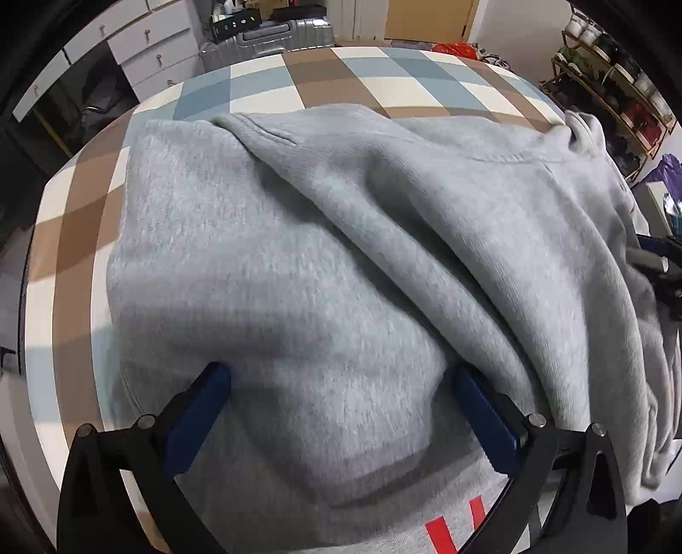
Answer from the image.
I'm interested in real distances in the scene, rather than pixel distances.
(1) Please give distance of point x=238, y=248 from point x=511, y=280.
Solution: 11.3 cm
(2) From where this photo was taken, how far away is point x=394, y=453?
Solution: 8.9 cm
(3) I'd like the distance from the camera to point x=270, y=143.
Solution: 11.6 cm
